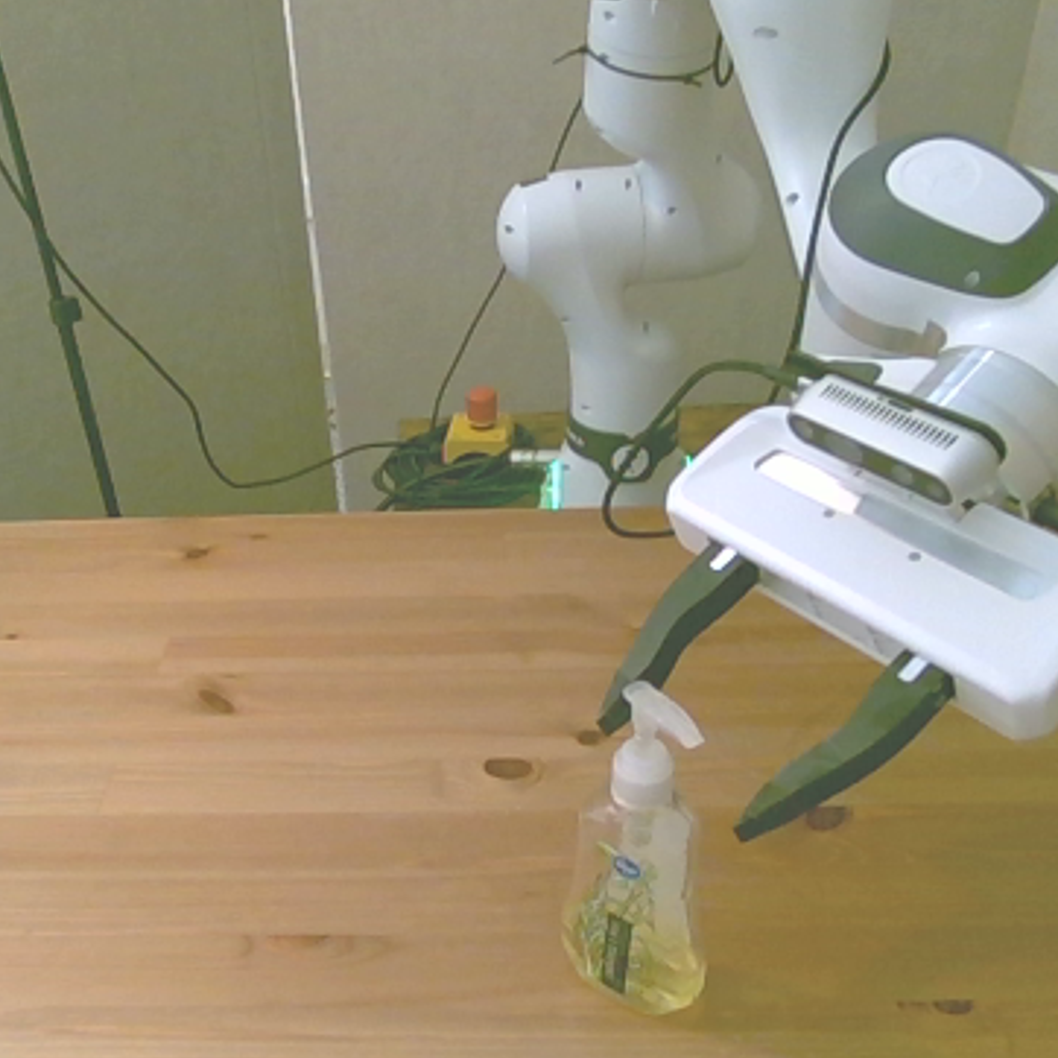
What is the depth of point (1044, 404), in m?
0.472
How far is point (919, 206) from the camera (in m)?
0.506
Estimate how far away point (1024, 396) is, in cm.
47.3
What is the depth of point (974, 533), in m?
0.470
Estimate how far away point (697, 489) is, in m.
0.545
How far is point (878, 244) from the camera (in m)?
0.513
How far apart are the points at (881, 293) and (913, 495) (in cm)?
10.1
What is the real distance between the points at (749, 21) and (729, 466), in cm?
27.9
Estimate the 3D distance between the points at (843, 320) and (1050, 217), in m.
0.097
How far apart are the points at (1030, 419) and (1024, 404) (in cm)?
0.7
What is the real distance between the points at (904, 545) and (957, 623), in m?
0.046
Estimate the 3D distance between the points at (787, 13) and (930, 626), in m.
0.375
